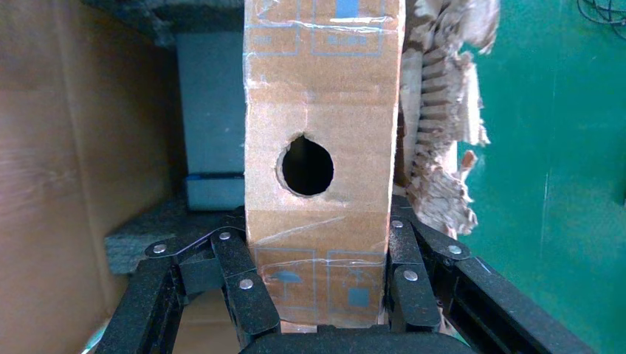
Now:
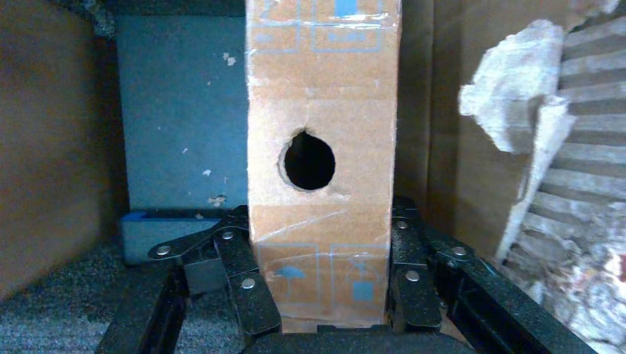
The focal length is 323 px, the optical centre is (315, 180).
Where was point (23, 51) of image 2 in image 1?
[122, 64]
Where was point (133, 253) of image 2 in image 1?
[194, 202]
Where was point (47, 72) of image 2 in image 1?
[134, 77]
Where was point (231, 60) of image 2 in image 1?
hidden
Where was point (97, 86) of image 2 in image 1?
[163, 85]
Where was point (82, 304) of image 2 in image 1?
[167, 231]
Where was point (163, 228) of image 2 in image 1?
[214, 185]
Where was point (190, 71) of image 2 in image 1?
[229, 73]
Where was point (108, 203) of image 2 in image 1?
[171, 170]
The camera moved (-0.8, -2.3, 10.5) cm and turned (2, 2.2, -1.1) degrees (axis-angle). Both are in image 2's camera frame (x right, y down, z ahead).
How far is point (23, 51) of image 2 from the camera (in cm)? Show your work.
Match in image 1: (122, 64)
Lens distortion: small
With the camera's turn undone = (122, 64) rotated by (-2, -2.2, 1.1) degrees = (109, 70)
Parallax in x = 109 - 23 = 86 px
Pixels from centre = 109 - 315 = -206 px
Depth = (focal length * move right - pixels from centre * move ahead) / parallax = (323 * (-0.8) - (-206) * 10.5) / 86 = (-258.4 - (-2163)) / 86 = 1904.6 / 86 = 22.1 cm
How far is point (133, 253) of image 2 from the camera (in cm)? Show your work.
Match in image 1: (194, 202)
Lens distortion: small
With the camera's turn undone = (194, 202) rotated by (-2, -2.2, 1.1) degrees = (179, 211)
Parallax in x = 179 - 133 = 46 px
Pixels from centre = 179 - 315 = -136 px
Depth = (focal length * move right - pixels from centre * move ahead) / parallax = (323 * (-0.8) - (-136) * 10.5) / 46 = (-258.4 - (-1428)) / 46 = 1169.6 / 46 = 25.4 cm
